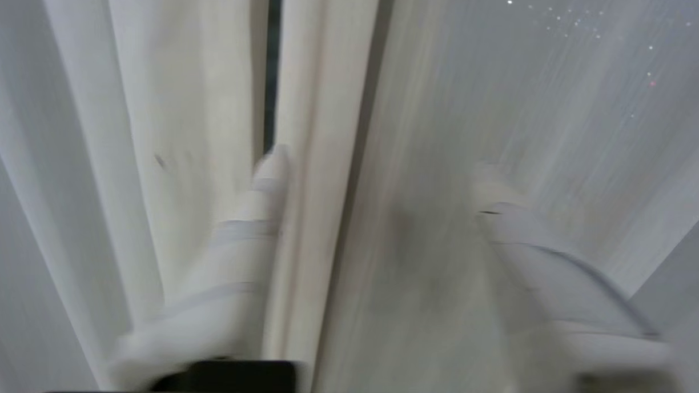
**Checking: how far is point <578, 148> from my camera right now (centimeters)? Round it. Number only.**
48

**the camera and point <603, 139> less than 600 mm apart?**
yep

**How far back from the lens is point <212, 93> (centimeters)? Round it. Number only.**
42

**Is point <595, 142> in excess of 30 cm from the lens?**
yep

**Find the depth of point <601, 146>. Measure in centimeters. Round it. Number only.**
47

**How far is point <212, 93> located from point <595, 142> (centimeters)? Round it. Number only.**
47

